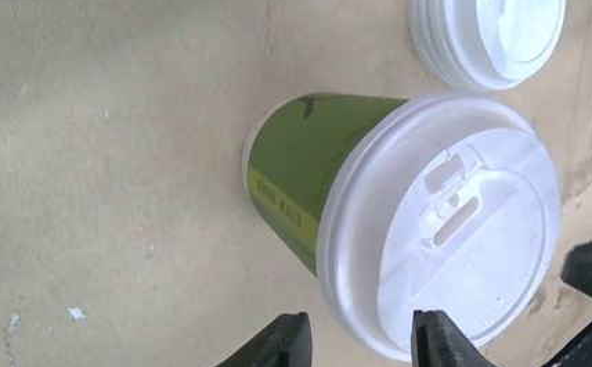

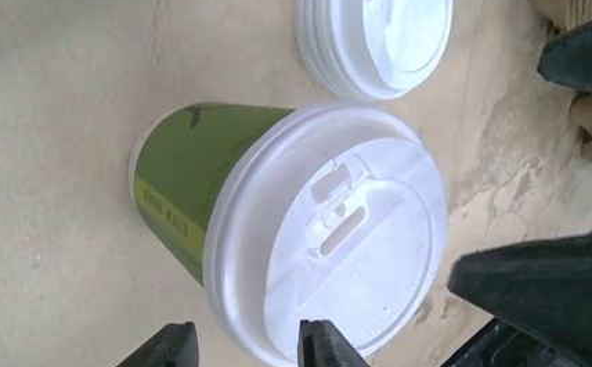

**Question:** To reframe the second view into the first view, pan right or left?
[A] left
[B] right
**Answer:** [A] left

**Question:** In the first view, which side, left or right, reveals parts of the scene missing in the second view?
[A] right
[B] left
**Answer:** [B] left

